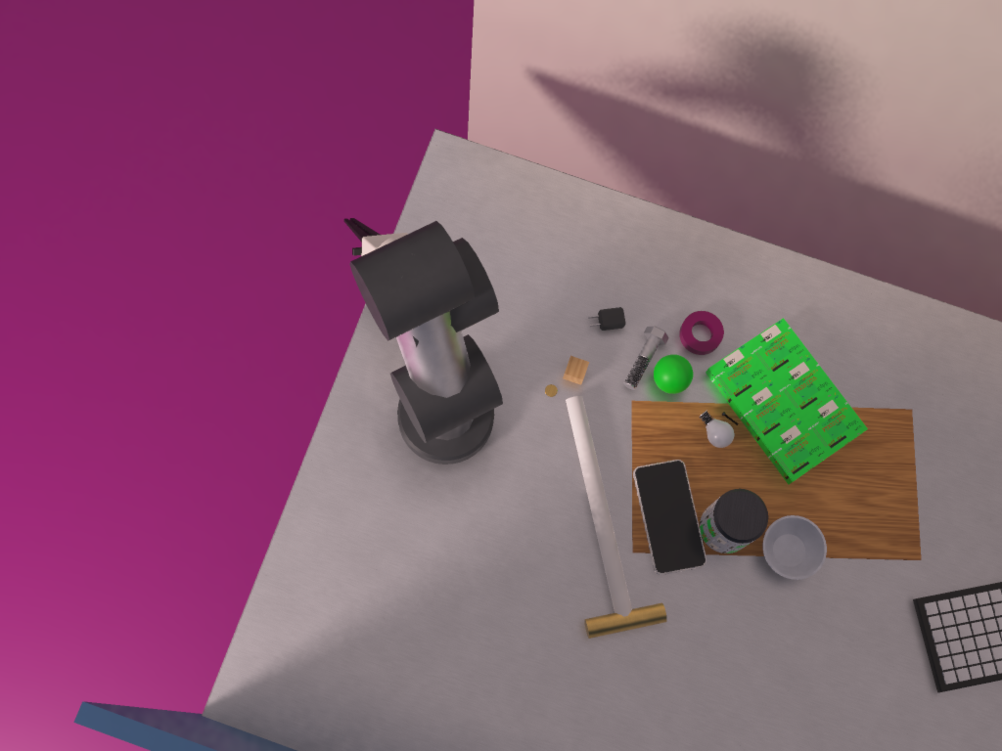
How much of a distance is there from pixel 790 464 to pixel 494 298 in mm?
545

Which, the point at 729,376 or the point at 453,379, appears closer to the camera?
the point at 453,379

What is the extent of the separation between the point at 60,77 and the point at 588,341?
4.659ft

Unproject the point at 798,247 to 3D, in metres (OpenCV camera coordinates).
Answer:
(0.551, -0.236, 2.495)

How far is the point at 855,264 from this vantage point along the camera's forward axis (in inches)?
97.60

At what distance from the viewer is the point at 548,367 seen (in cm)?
196.1

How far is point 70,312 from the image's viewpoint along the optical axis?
104.00 inches

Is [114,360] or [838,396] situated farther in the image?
[114,360]

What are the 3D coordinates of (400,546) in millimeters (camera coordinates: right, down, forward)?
(-140, 238, 1884)

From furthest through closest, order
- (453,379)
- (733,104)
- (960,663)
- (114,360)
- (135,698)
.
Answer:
(114,360), (135,698), (733,104), (960,663), (453,379)

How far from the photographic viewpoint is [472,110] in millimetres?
2420

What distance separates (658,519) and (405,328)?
53.2 cm

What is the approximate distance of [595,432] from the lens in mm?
1938

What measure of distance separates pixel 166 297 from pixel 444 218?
34.13 inches

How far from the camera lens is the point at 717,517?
1.80m

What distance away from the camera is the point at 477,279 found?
1624 millimetres

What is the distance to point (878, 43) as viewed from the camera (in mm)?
1814
